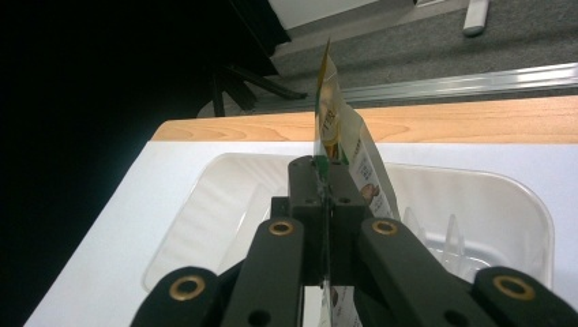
Query: Relative to the camera, is the surface at (487, 81) farther off than the tub at (525, 205)?
Result: yes
Query: Camera distance of the pouch at (341, 146)? Reply in plain English.
Result: I'd estimate 12.5 cm.
Query: The surface at (64, 117) and the surface at (415, 40): which is further from the camera? Reply in plain English.
Result: My answer is the surface at (415, 40).
